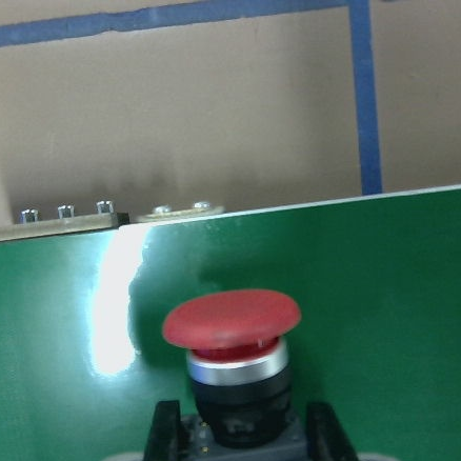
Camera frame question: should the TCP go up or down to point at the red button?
up
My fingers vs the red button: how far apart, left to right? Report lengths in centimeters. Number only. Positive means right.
-0.9
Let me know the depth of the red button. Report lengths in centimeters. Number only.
14.0
